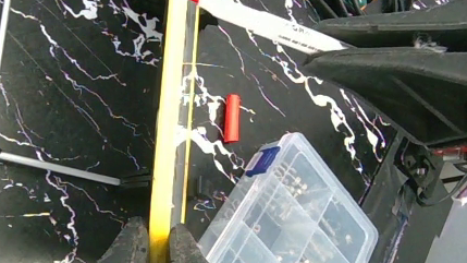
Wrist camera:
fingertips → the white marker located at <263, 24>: 11 centimeters
